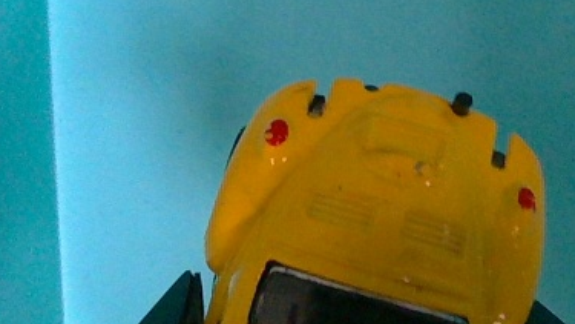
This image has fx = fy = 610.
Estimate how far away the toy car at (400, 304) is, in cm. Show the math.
Physical size: about 3.9 cm
Opposite edges: (215, 287), (525, 316)
Size in the image = sqrt((525 - 215)^2 + (316 - 287)^2) = 311 px
Depth = focal length * physical size / size in the image = 610 * 3.9 / 311 = 7.6 cm
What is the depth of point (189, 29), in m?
0.176
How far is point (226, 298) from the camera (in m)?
0.078
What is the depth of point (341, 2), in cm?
16.5
